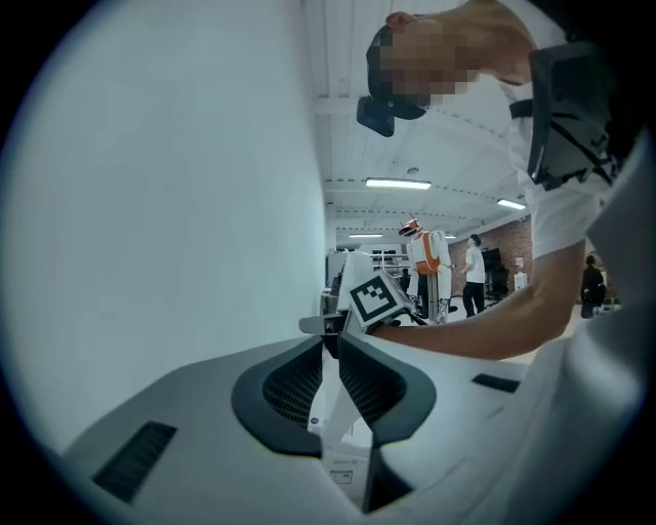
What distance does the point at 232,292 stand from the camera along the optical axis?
0.969 feet

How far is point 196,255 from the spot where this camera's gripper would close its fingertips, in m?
0.248

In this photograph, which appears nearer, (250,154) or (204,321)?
(204,321)

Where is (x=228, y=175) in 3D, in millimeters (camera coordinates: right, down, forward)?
(-216, -175, 271)

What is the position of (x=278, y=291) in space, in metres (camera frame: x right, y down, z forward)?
(-0.199, 0.129, 0.572)

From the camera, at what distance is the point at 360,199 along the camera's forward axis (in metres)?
3.689

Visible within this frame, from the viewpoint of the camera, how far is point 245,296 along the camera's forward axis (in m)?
0.346

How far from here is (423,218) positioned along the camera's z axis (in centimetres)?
439.9

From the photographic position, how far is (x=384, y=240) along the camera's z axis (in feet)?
16.188

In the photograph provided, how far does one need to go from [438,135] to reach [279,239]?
2.640 metres

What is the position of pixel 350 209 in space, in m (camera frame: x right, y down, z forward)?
(0.565, -1.377, 4.252)

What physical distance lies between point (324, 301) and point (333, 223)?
217.6 cm

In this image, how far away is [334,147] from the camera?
2.069m

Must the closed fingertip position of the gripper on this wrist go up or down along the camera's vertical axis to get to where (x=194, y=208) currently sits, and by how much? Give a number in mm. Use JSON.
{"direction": "up", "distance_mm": 133}

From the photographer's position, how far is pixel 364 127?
169.1 centimetres

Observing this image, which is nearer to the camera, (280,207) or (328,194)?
(280,207)

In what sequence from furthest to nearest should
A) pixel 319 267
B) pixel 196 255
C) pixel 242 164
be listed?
1. pixel 319 267
2. pixel 242 164
3. pixel 196 255

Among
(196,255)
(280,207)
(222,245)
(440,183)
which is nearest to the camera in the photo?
(196,255)

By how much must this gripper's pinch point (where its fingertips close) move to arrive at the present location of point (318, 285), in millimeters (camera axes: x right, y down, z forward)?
(-151, 279, 1755)

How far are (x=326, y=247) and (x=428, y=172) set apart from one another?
2651mm

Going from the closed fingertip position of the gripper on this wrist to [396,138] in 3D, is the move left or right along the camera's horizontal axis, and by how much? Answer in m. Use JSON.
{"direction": "right", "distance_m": 0.952}

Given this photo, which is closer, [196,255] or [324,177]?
[196,255]

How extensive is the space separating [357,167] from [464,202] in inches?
128.38

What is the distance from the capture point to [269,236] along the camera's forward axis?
1.641 feet

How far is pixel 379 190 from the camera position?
2.979m

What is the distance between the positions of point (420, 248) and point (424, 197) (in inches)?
111.64

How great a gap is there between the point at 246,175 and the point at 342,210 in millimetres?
4184
